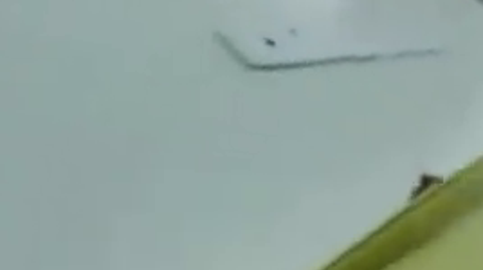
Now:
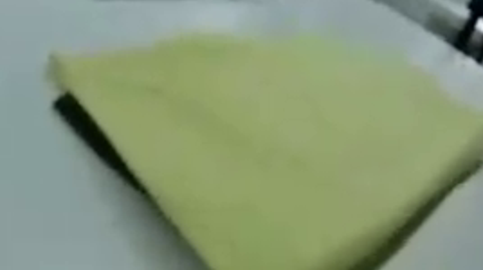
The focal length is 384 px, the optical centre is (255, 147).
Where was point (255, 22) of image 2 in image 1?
[456, 110]
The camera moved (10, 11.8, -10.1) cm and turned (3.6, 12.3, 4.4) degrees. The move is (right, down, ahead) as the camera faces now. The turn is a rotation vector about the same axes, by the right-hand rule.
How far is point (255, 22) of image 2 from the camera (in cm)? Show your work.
Same point in image 1: (456, 110)
Lens distortion: too large to triangulate
Depth by eye: about 41.4 cm
